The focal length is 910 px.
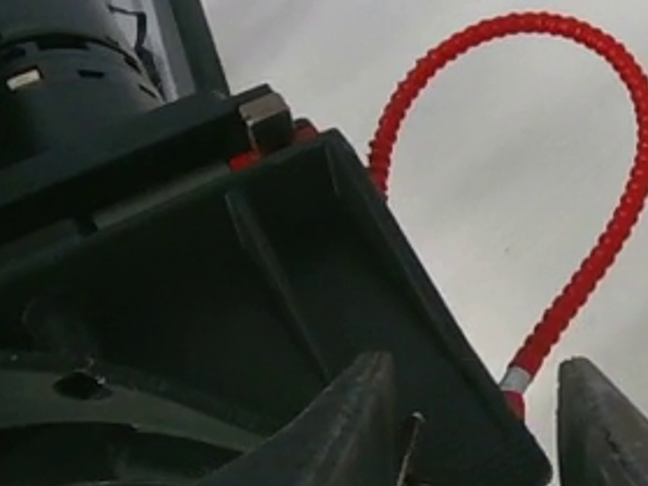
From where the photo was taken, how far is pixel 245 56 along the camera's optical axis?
60.8 centimetres

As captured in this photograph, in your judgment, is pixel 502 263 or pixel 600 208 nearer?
pixel 600 208

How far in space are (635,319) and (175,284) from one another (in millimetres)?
219

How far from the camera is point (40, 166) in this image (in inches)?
7.23

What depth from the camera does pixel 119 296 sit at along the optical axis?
0.176 metres

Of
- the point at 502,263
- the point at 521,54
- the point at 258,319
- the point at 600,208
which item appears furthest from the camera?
the point at 521,54

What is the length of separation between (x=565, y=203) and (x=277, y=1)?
0.293 metres

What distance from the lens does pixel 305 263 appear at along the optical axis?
177mm

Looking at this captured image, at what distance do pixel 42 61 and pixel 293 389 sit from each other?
4.28 inches

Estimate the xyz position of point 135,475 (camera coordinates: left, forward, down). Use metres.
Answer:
(0.037, 0.190, 0.047)

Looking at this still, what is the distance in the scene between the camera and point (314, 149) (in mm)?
179

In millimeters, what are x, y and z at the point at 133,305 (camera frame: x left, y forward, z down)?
(35, 177, 12)

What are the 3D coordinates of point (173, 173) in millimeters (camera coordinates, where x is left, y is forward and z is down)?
(29, 188, -14)

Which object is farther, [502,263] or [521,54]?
[521,54]

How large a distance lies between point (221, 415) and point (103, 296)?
34 mm

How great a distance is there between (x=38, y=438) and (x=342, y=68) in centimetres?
36.4

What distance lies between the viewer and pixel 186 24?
681mm

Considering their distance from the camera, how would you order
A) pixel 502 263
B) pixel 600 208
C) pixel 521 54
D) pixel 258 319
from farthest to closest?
1. pixel 521 54
2. pixel 502 263
3. pixel 600 208
4. pixel 258 319

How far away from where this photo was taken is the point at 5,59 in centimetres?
22.8

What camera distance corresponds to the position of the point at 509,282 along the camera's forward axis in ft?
1.276

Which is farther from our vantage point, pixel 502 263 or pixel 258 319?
pixel 502 263

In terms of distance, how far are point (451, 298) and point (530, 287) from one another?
4.3 cm

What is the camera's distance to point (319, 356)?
0.536ft
